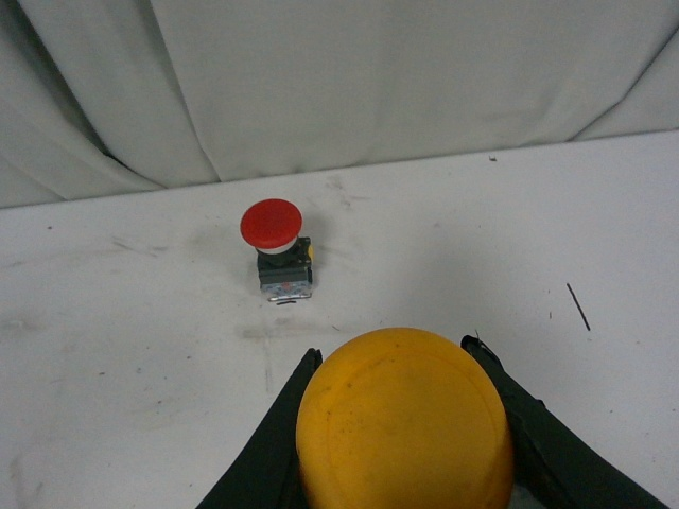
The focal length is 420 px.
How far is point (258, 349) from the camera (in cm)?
29.1
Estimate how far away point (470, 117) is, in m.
0.338
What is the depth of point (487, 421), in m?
0.068
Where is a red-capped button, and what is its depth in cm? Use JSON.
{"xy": [272, 223], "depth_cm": 25.7}
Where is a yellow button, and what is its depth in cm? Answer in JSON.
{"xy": [404, 428], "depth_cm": 6.6}
